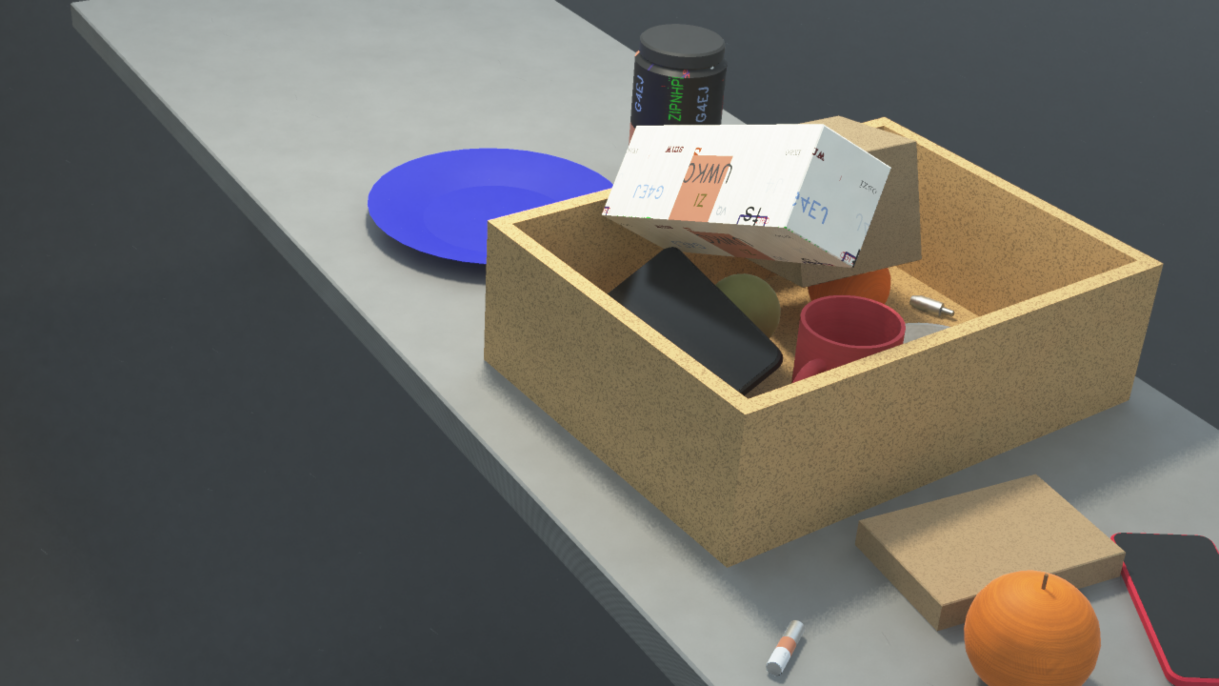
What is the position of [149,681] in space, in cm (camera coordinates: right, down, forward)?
(-51.4, 37.8, 195.9)

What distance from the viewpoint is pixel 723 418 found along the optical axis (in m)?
1.108

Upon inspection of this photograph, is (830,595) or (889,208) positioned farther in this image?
(889,208)

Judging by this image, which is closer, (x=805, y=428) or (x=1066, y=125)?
(x=805, y=428)

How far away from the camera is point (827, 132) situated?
114.8 cm

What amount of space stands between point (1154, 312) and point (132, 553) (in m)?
1.644

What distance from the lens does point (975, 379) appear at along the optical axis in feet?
4.002

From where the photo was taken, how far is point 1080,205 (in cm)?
315.9

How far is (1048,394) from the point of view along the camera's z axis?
128.5 centimetres

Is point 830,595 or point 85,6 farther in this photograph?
point 85,6

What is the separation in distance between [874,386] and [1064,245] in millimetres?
286

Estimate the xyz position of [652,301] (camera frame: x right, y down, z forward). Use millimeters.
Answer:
(32, -31, 1303)

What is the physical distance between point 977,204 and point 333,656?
97.6 centimetres

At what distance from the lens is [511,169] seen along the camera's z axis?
1620 mm

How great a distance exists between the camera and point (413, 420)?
2.437 m

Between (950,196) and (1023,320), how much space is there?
0.799 ft

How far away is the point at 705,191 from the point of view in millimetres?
1222
